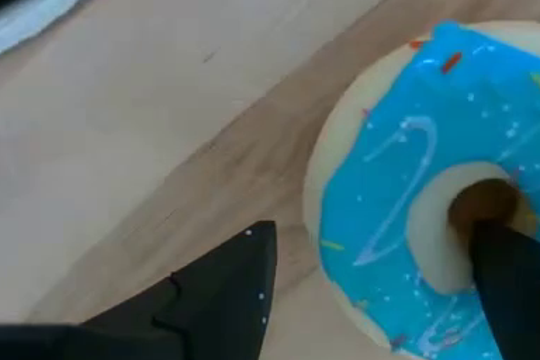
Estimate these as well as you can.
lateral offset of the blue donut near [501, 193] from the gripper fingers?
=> Right: 2.6 cm.
